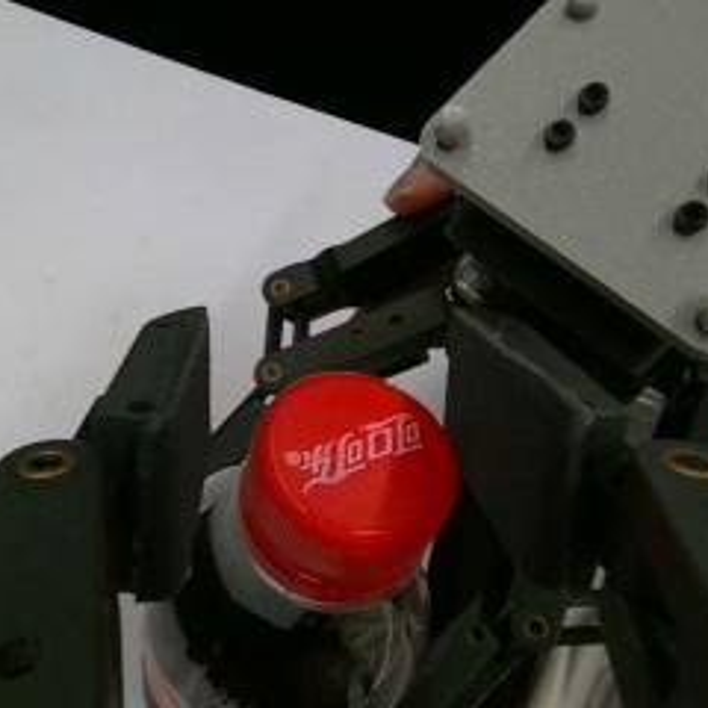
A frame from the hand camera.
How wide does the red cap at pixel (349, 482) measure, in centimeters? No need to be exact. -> 3 centimeters.
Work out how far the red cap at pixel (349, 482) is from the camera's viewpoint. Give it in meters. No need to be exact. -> 0.09 meters.
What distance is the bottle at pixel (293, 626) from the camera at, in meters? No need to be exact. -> 0.11 meters.
